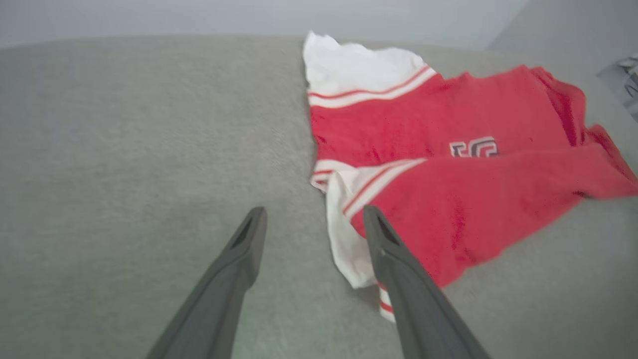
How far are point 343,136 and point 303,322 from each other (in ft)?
0.51

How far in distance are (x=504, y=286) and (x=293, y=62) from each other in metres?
0.31

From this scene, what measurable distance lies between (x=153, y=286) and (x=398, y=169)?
0.19m

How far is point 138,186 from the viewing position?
18.3 centimetres

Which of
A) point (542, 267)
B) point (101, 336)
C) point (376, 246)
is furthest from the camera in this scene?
point (542, 267)

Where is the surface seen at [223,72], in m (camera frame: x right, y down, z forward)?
(-0.097, -0.101, 0.253)

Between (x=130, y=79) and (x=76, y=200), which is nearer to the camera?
(x=76, y=200)

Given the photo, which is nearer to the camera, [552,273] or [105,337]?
[105,337]

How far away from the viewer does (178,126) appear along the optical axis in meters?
0.21

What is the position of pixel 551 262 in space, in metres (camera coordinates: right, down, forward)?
(0.238, 0.096, 0.233)

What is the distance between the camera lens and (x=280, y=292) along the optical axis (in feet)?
0.55

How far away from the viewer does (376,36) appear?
0.53 m

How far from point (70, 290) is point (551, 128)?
53.9cm

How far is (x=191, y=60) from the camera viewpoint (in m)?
0.26

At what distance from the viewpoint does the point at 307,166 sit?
0.707 feet

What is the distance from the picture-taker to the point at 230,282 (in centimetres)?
7.1

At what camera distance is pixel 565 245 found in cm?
24.7

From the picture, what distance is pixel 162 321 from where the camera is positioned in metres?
0.15

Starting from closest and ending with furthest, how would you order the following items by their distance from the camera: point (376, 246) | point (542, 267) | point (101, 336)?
point (376, 246), point (101, 336), point (542, 267)

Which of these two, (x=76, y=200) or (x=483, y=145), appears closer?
(x=76, y=200)

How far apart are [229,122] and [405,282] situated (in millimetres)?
201

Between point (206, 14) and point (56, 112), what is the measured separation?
300 millimetres

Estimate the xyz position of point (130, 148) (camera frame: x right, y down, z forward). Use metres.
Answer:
(-0.152, -0.016, 0.196)
